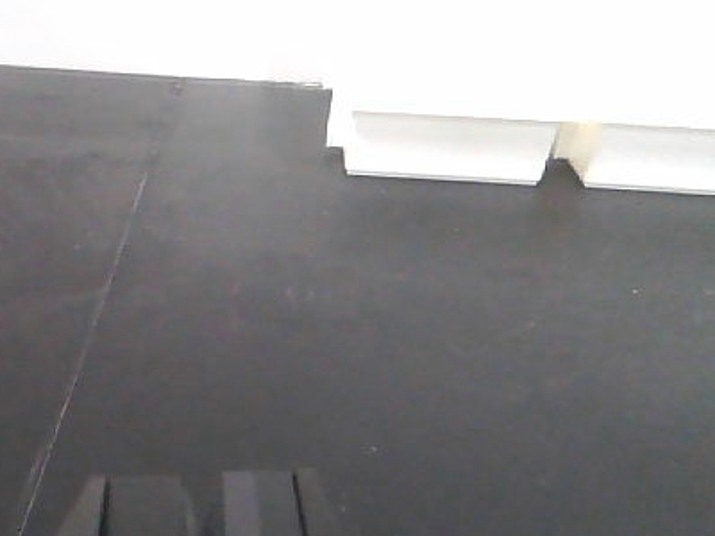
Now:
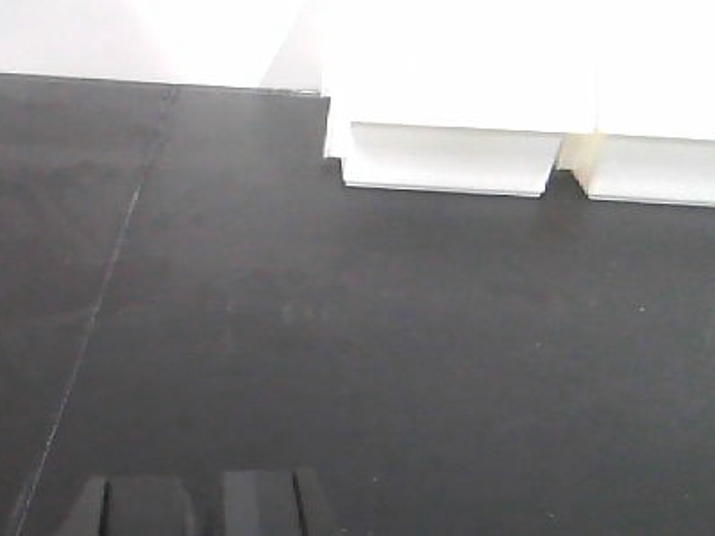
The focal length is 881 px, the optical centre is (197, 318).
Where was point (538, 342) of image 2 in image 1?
[534, 321]
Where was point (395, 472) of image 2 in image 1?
[394, 441]
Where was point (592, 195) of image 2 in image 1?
[588, 183]
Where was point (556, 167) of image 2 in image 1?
[553, 155]
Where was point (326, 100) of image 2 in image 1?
[328, 92]
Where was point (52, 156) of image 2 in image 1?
[61, 145]
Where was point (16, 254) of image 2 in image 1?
[28, 238]
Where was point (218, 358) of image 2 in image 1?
[224, 336]
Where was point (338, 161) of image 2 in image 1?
[340, 151]
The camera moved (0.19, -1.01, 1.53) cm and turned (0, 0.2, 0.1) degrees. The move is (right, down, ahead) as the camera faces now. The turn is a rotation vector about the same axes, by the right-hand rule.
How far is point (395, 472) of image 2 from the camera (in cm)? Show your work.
Same point in image 1: (394, 441)
Lens distortion: small
Without the rotation = (394, 441) rotated by (0, -0.2, -0.1) degrees = (391, 441)
Parallax in y = 441 − 472 = -31 px
Pixels from centre = 441 − 318 = 123 px
Depth = (focal length × move down − pixels from centre × move ahead) / parallax = (881 × (-1.01) − 123 × 1.53) / (-31) = (-889.81 − 188.19) / (-31) = -1078 / (-31) = 34.8 cm
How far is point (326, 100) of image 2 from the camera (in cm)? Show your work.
Same point in image 1: (328, 92)
Lens distortion: small
Without the rotation = (328, 92) rotated by (0, -0.2, -0.1) degrees = (324, 92)
Parallax in y = 92 − 100 = -8 px, too small to triangulate
Estimated depth ≈ 74.4 cm
